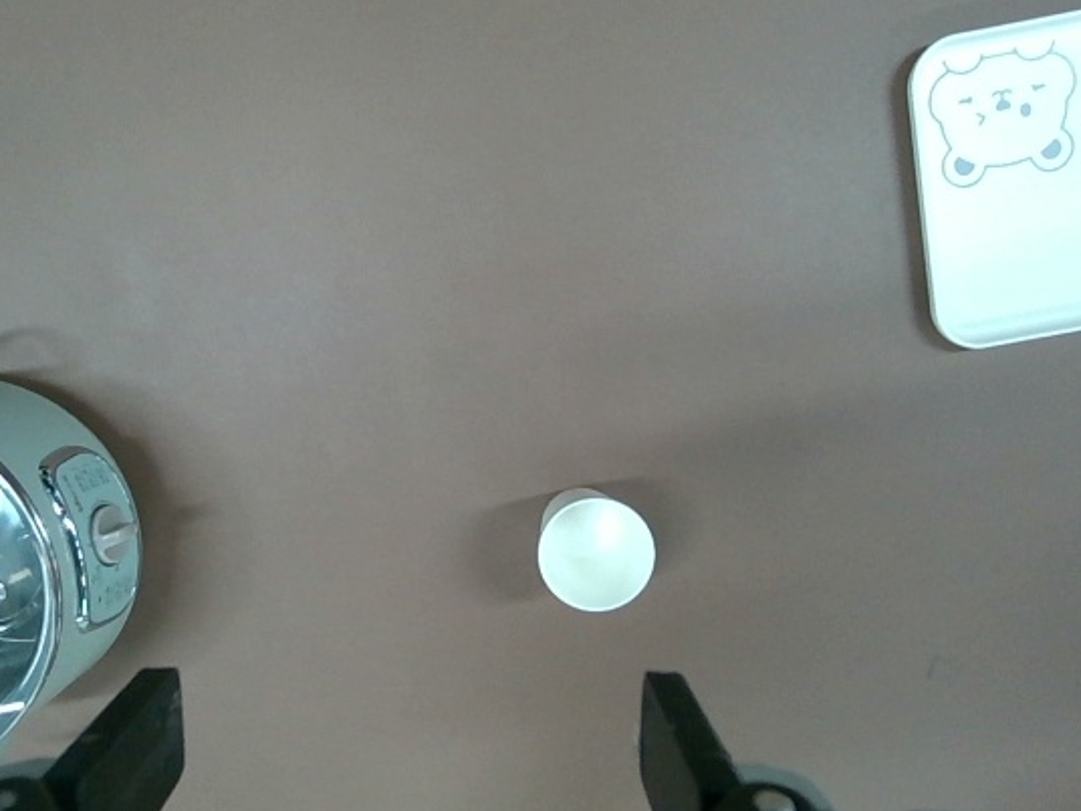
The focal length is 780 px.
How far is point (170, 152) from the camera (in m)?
0.569
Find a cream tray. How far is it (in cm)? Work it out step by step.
Location: (1021, 249)
Edges: (1003, 25), (1003, 343)
Size in the image = 343 − 25 = 318 px
True size ≈ 22.4 cm
Depth = focal length × true size ÷ size in the image = 780 × 22.4 ÷ 318 = 54.9 cm
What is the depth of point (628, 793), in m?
0.624
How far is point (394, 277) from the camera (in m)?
0.578
